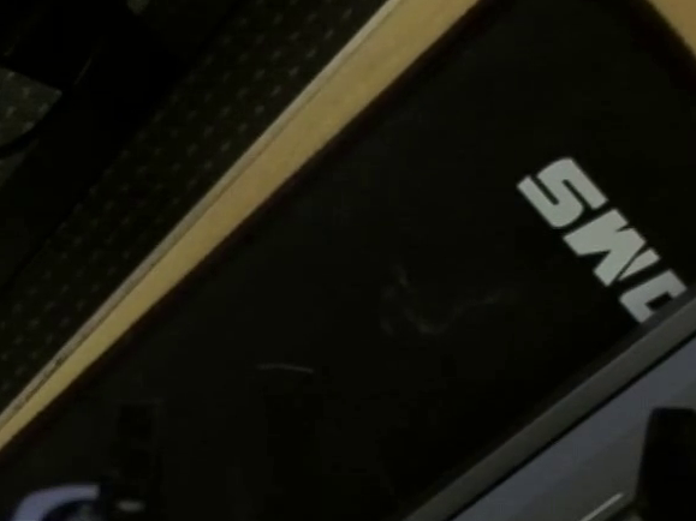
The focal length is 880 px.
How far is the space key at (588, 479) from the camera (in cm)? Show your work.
Physical size ≈ 2.0 cm
Edges: (559, 441), (614, 514)
Apparent size = sqrt((614 - 559)^2 + (514 - 441)^2) = 91 px
Depth = focal length * physical size / apparent size = 880 * 2.0 / 91 = 19.3 cm
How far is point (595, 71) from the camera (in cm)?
20.8
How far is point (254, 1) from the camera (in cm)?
96.3
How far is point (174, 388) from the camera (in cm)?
23.2
